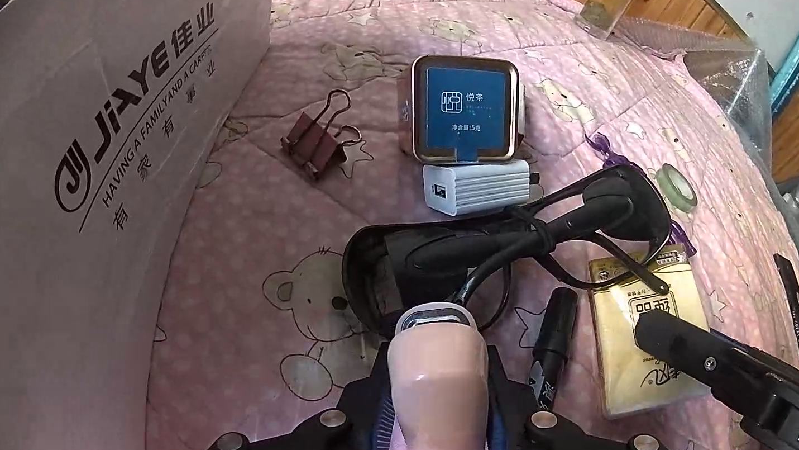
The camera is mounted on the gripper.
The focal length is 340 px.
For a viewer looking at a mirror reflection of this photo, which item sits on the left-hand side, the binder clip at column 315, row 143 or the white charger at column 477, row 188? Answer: The white charger
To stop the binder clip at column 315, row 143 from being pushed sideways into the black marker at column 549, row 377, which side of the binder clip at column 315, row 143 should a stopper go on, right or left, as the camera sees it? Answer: Right
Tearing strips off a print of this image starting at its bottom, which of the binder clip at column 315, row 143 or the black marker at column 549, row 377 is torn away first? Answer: The black marker
